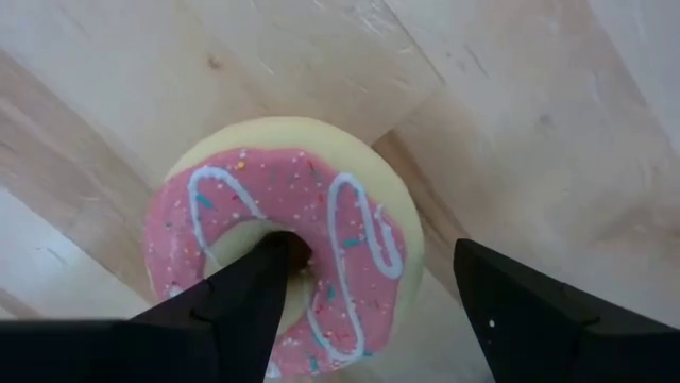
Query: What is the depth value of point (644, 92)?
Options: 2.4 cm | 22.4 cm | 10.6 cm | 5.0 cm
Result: 10.6 cm
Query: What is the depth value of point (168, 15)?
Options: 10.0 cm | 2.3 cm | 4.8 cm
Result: 10.0 cm
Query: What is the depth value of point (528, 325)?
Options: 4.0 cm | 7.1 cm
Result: 7.1 cm
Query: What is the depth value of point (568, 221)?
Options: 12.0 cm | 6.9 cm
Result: 12.0 cm
